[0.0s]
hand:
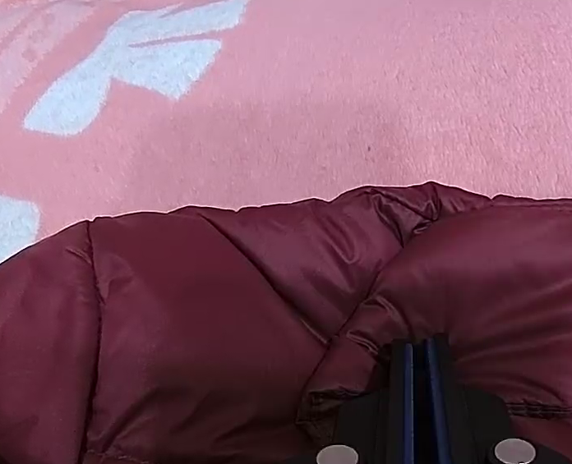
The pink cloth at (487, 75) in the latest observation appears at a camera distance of 15.3 cm.
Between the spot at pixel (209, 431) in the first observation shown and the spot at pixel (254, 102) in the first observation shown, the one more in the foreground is the spot at pixel (209, 431) in the first observation shown.
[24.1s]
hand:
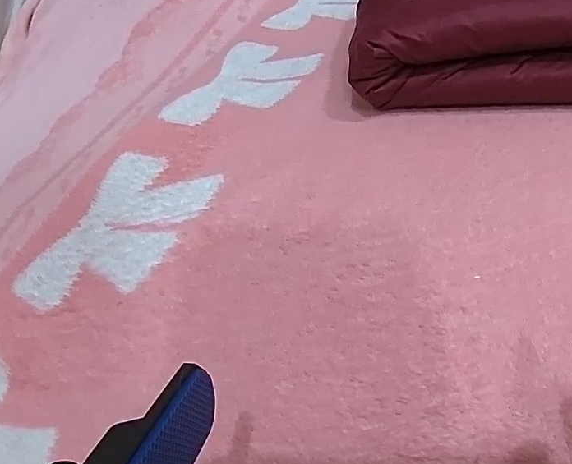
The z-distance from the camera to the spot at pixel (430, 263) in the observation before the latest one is 11.3 cm.
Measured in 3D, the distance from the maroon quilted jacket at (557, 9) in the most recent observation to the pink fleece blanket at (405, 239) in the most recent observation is 14.5 cm.
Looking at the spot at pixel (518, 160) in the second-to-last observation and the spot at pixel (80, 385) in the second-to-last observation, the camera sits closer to the spot at pixel (80, 385) in the second-to-last observation.
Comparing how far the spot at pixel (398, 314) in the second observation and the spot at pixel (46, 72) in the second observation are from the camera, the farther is the spot at pixel (46, 72) in the second observation.
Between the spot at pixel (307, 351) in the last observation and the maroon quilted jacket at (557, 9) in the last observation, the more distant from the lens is the maroon quilted jacket at (557, 9) in the last observation.
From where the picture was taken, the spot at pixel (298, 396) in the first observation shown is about 10.9 cm away.
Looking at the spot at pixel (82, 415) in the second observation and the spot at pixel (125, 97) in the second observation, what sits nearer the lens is the spot at pixel (82, 415) in the second observation.
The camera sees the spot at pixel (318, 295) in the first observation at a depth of 12.4 cm.
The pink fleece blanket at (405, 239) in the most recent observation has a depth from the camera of 19.3 cm.
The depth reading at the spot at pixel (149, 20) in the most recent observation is 45.7 cm.
